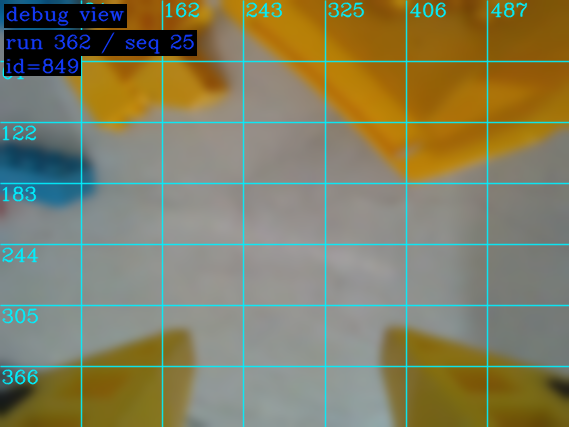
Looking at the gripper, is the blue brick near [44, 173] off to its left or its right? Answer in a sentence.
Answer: The blue brick near [44, 173] is positioned to the gripper's left.
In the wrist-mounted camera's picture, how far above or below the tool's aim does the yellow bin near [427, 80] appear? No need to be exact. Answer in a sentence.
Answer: In the wrist view, the vertical jog that puts the tool tip in line with the yellow bin near [427, 80] is 56 millimeters up.
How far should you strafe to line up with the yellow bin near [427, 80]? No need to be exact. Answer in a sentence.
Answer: The lateral shift required before the jaws line up with the yellow bin near [427, 80] is 71 millimeters to the right.
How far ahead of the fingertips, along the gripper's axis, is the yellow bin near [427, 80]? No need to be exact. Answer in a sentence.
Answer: Ignoring sideways offset, the yellow bin near [427, 80] is ahead of the fingertips along the gripper's axis by 117 millimeters.
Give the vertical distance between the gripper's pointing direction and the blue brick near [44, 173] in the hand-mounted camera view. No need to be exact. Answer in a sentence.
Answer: The up/down move of the end effector in its own frame that lines it up with the blue brick near [44, 173] is 4 millimeters up.
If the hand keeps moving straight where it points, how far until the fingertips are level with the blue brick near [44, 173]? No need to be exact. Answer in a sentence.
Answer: Looking down the gripper's axis, the fingertips are behind the blue brick near [44, 173] by 125 millimeters.
